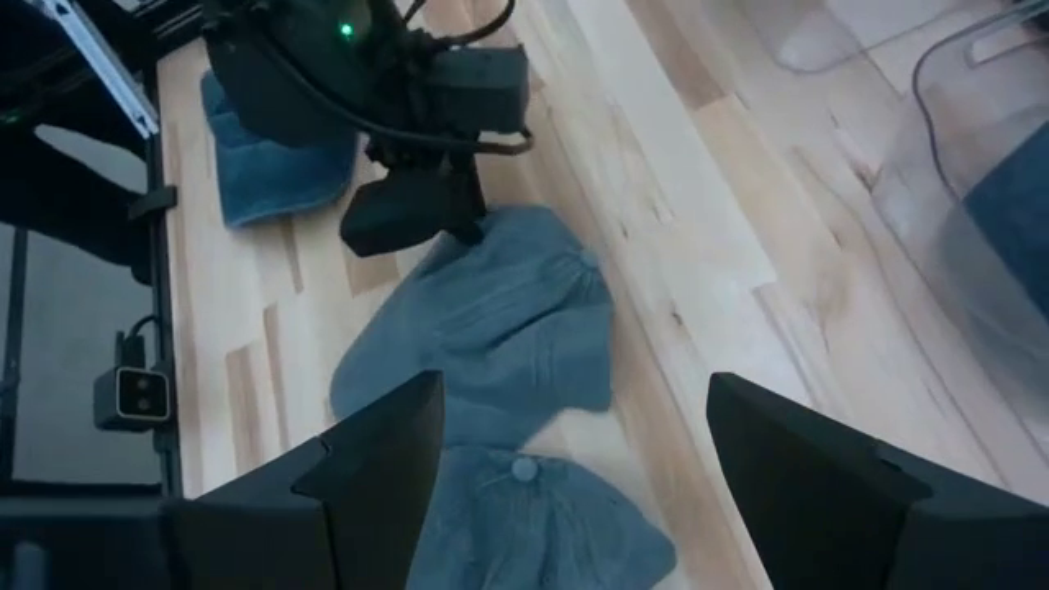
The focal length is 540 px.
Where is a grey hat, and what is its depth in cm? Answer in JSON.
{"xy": [494, 317], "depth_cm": 37.4}
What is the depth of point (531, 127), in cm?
45.6
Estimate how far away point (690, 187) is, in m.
0.40
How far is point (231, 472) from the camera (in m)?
0.43
